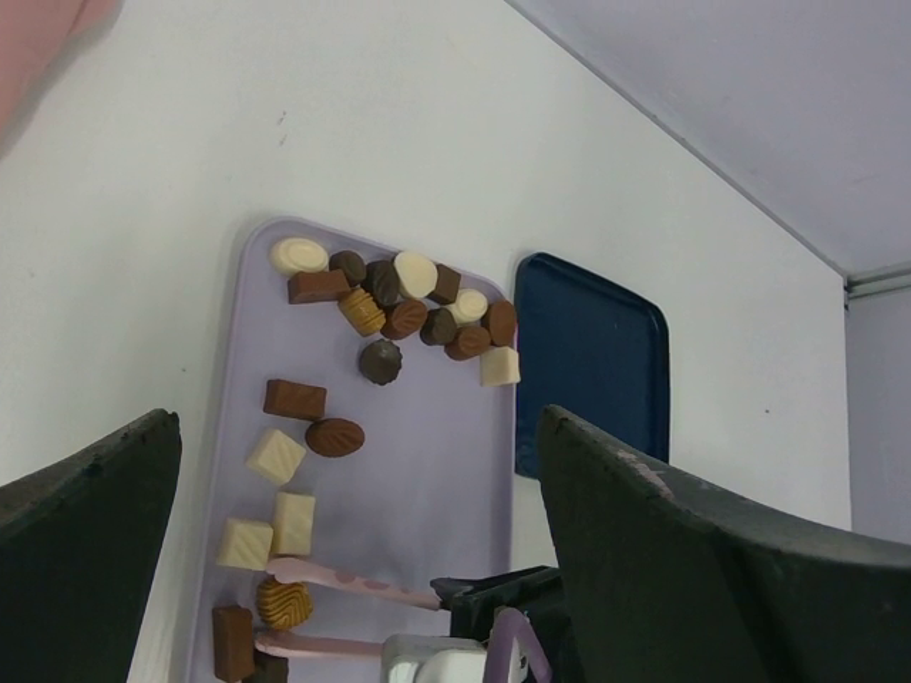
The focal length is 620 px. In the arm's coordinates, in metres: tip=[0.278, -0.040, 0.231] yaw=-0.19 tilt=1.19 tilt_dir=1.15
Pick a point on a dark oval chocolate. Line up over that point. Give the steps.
Dark oval chocolate: at (335, 437)
Spot straight below the gripper: (161, 464)
Offset right in the image: about 0.099 m
Offset up in the image: about 0.017 m
Image right, in the arm's axes = (cos(yaw), sin(yaw)) = (cos(-0.19), sin(-0.19)) = (0.982, -0.189)
Image up, in the arm's axes = (-sin(yaw), cos(yaw)) = (0.189, 0.982)
Move = offset right * image right + offset up * image up = 0.099 * (0.982, -0.189) + 0.017 * (0.189, 0.982) = (0.100, -0.002) m
Goal = tip + move = (0.278, -0.040) + (0.100, -0.002) = (0.378, -0.042) m
Length of the move = sqrt(0.100^2 + (-0.002)^2) = 0.100 m
Already lined up (within 0.02 m)? 0.100 >= 0.02, so no
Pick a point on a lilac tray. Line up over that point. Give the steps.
Lilac tray: at (410, 522)
Spot straight below the gripper: (161, 464)
Offset right in the image: about 0.163 m
Offset up in the image: about -0.035 m
Image right, in the arm's axes = (cos(yaw), sin(yaw)) = (cos(-0.19), sin(-0.19)) = (0.982, -0.189)
Image up, in the arm's axes = (-sin(yaw), cos(yaw)) = (0.189, 0.982)
Move = offset right * image right + offset up * image up = 0.163 * (0.982, -0.189) + (-0.035) * (0.189, 0.982) = (0.153, -0.065) m
Goal = tip + move = (0.278, -0.040) + (0.153, -0.065) = (0.431, -0.105) m
Length of the move = sqrt(0.153^2 + (-0.065)^2) = 0.166 m
Already lined up (within 0.02 m)? 0.166 >= 0.02, so no
